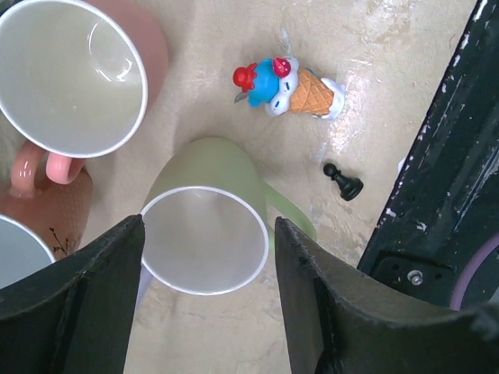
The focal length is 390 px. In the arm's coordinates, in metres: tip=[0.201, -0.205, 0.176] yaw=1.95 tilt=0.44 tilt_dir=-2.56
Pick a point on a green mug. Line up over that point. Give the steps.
Green mug: pixel (208, 243)
Spot straight below the gripper: (237, 106)
Offset right in the picture: about -0.015 m
Offset up in the picture: about -0.087 m
Picture right, in the arm's axes = (cos(yaw), sin(yaw)) = (cos(1.95), sin(1.95)) = (-0.370, 0.929)
Picture up, in the arm's axes = (-sin(yaw), cos(yaw)) = (-0.929, -0.370)
Move = offset right * picture right + offset up * picture up = -0.015 * (-0.370, 0.929) + (-0.087) * (-0.929, -0.370) = (0.086, 0.018) m
Target = tip + move = (0.201, -0.205) + (0.086, 0.018) = (0.287, -0.187) m
Distance to move = sqrt(0.086^2 + 0.018^2) = 0.088 m
Lined up before moving (within 0.02 m)? 0.088 >= 0.02, so no
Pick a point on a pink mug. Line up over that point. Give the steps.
Pink mug: pixel (76, 56)
Spot straight below the gripper: (237, 106)
Offset right in the picture: about -0.111 m
Offset up in the picture: about 0.040 m
Picture right, in the arm's axes = (cos(yaw), sin(yaw)) = (cos(1.95), sin(1.95)) = (-0.370, 0.929)
Picture up, in the arm's axes = (-sin(yaw), cos(yaw)) = (-0.929, -0.370)
Move = offset right * picture right + offset up * picture up = -0.111 * (-0.370, 0.929) + 0.040 * (-0.929, -0.370) = (0.004, -0.118) m
Target = tip + move = (0.201, -0.205) + (0.004, -0.118) = (0.205, -0.323) m
Distance to move = sqrt(0.004^2 + (-0.118)^2) = 0.118 m
Lined up before moving (within 0.02 m)? 0.118 >= 0.02, so no
